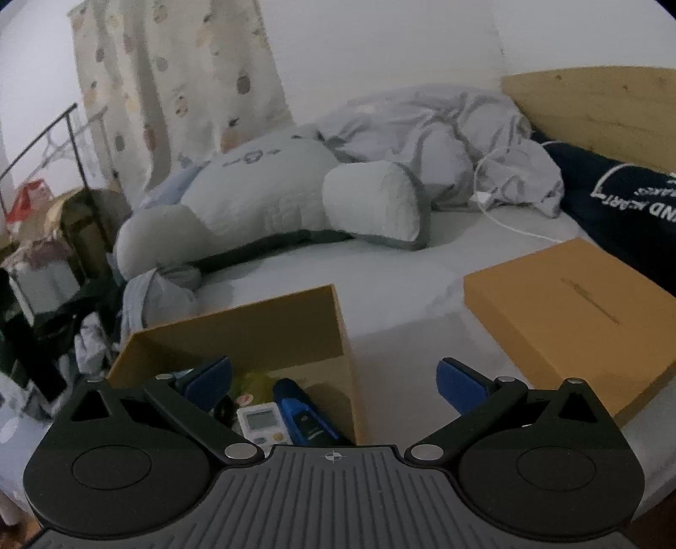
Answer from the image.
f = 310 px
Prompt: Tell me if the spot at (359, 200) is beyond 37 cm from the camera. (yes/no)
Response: Yes.

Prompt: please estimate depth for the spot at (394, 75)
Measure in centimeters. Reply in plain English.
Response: I'd estimate 113.0 cm.

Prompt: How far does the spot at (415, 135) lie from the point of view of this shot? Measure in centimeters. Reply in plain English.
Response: About 82.5 cm.

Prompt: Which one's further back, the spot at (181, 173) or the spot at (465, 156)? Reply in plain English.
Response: The spot at (181, 173) is further.

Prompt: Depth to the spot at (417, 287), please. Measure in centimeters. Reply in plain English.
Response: Approximately 50.1 cm.

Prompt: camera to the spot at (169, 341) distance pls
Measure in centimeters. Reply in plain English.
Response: About 37.0 cm.

